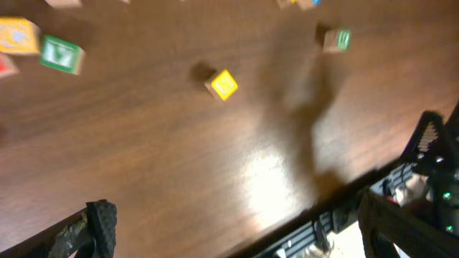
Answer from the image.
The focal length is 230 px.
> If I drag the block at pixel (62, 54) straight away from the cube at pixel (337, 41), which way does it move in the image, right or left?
left
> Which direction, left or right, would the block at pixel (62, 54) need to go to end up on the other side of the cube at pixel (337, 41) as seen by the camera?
right
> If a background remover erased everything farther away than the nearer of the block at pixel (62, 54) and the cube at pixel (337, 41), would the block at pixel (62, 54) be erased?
no
